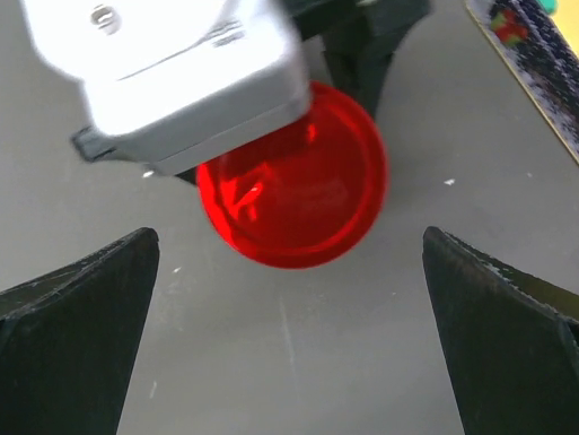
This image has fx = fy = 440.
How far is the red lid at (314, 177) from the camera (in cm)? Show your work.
Physical size ~ 6.1 cm
Edge pixels: (228, 242), (376, 131)
Size in the image = sqrt((376 - 228)**2 + (242 - 131)**2) = 185 px
Distance = focal length * physical size / size in the image = 440 * 6.1 / 185 = 14.5 cm
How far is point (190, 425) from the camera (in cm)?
27.8
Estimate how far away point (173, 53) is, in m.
0.077
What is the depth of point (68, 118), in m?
0.268
